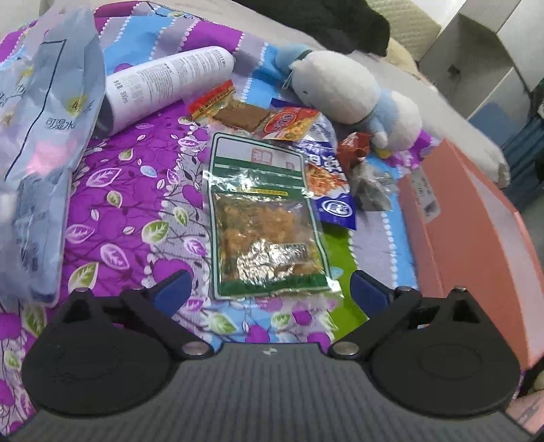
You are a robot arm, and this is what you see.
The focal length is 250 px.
In the actual world, the spot at (x=149, y=96) is how far from the spot at (x=404, y=240)?
1. 33 centimetres 2. 60 centimetres
1
Tell me: the spot at (x=404, y=240) or the spot at (x=339, y=19), which is nearer the camera?
1. the spot at (x=404, y=240) 2. the spot at (x=339, y=19)
1
How do the flowered bedspread seen at (x=129, y=190) and the white bottle seen at (x=163, y=85) compare, which is closer to the camera?
1. the white bottle 2. the flowered bedspread
2
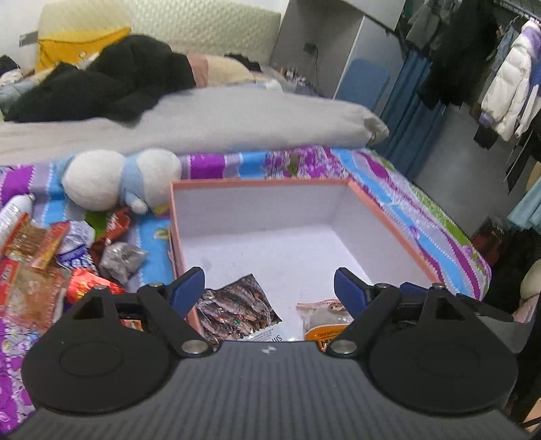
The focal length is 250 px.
In the actual world, the spot at (x=376, y=35) is how far from the dark foil snack packet seen at (x=236, y=308)?
1. 595 centimetres 2. 301 centimetres 3. 214 centimetres 4. 423 centimetres
3
Tell me: the open box seen at (x=264, y=184) or the grey duvet seen at (x=236, y=118), which is nearer the camera?
1. the grey duvet 2. the open box
2
How do the orange-labelled packet seen at (x=324, y=322) and the spot at (x=271, y=191) compare, which is closer to the camera?
1. the orange-labelled packet seen at (x=324, y=322) 2. the spot at (x=271, y=191)
1
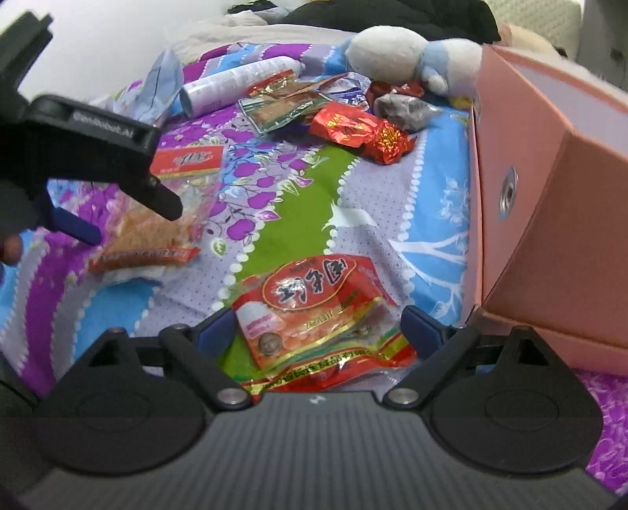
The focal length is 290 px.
In the actual world, the red foil pack seen at (x=353, y=130) is how far from the plush toy seen at (x=393, y=51)?
1. 9 centimetres 2. 19 centimetres
2
Tell me: the plush toy seen at (x=393, y=51) or the pink box seen at (x=550, y=196), which is nearer the camera?
1. the pink box 2. the plush toy
1
How do the spot at (x=265, y=83) and the red foil pack seen at (x=353, y=130) compare, which is closer to the camera?
1. the red foil pack seen at (x=353, y=130) 2. the spot at (x=265, y=83)
1
